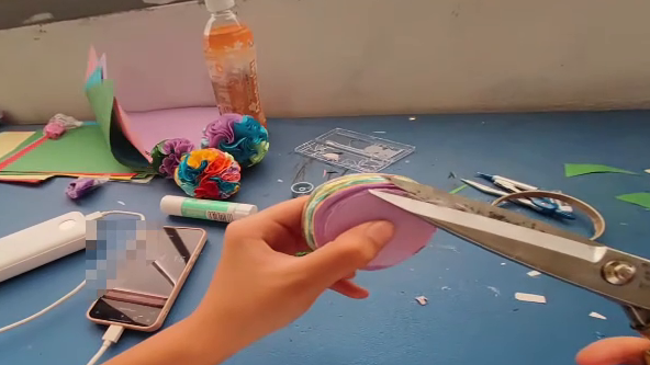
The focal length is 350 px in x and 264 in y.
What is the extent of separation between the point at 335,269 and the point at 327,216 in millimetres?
31

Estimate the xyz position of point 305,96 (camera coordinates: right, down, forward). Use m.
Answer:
(-0.036, -0.173, 0.635)

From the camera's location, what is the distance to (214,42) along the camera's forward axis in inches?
18.20

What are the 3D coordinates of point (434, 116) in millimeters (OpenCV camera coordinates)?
(148, -115, 619)

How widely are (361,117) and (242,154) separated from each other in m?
0.25

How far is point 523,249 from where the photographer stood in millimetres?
156

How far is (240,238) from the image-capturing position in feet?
0.54

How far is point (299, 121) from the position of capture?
0.63 meters

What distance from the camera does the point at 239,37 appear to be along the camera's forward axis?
18.34 inches

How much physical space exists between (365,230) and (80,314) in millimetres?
280

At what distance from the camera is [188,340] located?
14.6cm

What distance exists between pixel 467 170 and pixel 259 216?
0.35 metres

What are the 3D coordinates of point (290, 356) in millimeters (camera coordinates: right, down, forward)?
(-20, 174, 238)

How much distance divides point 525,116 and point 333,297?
46.6 cm

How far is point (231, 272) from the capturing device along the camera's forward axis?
158mm

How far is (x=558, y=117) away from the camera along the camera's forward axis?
61.0 cm

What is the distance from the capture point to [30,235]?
1.054 ft

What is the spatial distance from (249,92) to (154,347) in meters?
0.45
